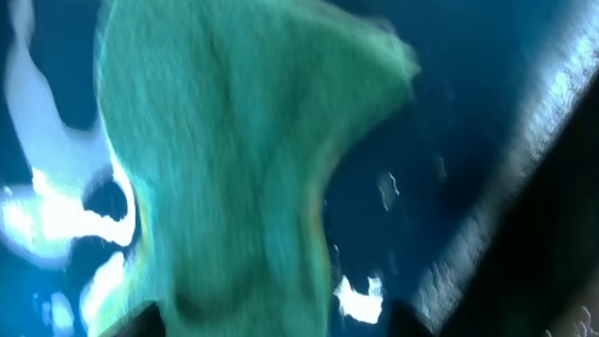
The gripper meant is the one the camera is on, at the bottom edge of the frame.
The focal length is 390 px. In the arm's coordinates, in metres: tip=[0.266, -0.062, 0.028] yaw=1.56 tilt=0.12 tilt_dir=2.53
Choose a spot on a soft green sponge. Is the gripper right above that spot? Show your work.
Soft green sponge: at (240, 182)
Where the gripper would land: (268, 269)
Gap right in the image ≈ -0.007 m
Gap up in the image ≈ 0.026 m
Image right, in the arm's axes = (cos(yaw), sin(yaw)) = (cos(1.56), sin(1.56)) = (0.011, 1.000)
Image up, in the arm's axes = (-sin(yaw), cos(yaw)) = (-1.000, 0.011)
Move = gap right * image right + gap up * image up = -0.007 * (0.011, 1.000) + 0.026 * (-1.000, 0.011) = (-0.026, -0.007) m
Target = tip + move = (0.266, -0.062) + (-0.026, -0.007) = (0.240, -0.069) m
Length of the move = sqrt((-0.026)^2 + (-0.007)^2) = 0.027 m
Lined up (within 0.02 m)? 0.027 >= 0.02, so no
